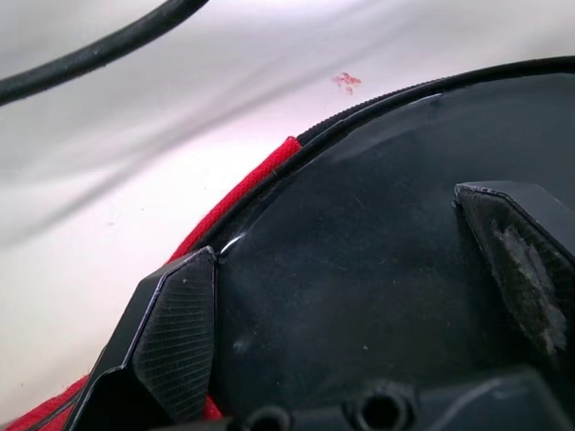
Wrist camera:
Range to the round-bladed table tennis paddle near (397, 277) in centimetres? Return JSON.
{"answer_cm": 9.4}
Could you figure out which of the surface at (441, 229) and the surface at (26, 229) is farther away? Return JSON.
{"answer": "surface at (26, 229)"}
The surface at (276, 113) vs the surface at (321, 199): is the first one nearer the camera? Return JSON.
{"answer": false}
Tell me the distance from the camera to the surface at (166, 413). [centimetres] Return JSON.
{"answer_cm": 6.5}
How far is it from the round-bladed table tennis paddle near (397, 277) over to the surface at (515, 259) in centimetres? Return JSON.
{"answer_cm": 2.8}
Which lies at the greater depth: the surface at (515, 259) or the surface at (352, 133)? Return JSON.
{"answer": "surface at (352, 133)"}
